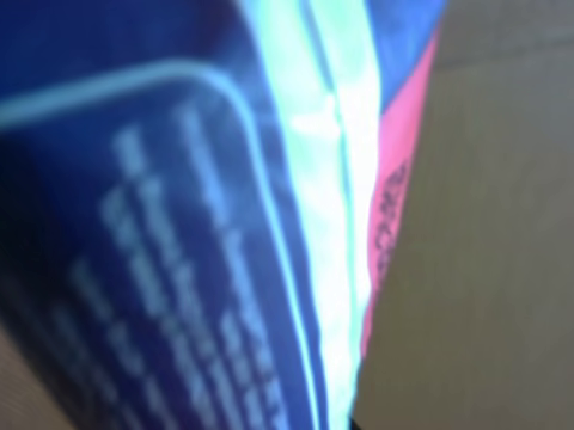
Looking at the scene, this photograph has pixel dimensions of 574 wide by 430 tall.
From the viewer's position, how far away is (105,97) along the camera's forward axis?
0.328 feet

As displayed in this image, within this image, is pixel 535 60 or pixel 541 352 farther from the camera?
pixel 541 352

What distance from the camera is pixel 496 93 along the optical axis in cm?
21.8

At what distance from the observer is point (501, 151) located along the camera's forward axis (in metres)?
0.244

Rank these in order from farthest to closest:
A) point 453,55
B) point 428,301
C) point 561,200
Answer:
point 428,301
point 561,200
point 453,55

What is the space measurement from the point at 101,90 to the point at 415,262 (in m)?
0.281

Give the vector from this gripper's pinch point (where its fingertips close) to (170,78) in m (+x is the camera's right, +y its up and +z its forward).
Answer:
(-0.026, 0.073, 0.013)

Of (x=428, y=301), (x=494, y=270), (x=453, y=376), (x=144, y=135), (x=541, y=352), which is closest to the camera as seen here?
(x=144, y=135)

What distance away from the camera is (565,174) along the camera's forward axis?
10.01 inches

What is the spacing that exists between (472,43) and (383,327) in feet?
0.935

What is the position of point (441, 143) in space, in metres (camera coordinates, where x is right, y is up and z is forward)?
(0.093, 0.043, 0.242)

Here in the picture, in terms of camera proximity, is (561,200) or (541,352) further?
(541,352)

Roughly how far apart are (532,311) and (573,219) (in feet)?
0.382

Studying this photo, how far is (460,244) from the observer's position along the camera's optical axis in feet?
1.002

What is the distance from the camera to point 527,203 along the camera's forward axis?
273mm

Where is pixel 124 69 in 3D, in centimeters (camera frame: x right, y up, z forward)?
(-4.4, 3.9, 10.1)

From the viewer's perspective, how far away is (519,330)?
38.2 centimetres

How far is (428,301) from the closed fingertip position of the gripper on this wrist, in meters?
0.305

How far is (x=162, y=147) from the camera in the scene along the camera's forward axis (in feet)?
0.365

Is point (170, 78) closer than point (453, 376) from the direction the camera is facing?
Yes

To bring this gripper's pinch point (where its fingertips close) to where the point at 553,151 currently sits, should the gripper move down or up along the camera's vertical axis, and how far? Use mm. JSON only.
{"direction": "up", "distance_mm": 73}

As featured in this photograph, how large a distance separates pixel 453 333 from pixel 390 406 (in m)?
0.206

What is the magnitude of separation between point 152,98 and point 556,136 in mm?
233

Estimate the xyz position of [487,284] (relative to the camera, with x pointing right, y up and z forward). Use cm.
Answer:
(16.7, -5.9, 33.8)

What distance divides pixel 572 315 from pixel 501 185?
0.182 meters

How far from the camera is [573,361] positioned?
0.416 m

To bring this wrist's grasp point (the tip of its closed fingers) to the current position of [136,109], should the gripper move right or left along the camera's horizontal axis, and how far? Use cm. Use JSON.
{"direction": "left", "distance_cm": 3.4}
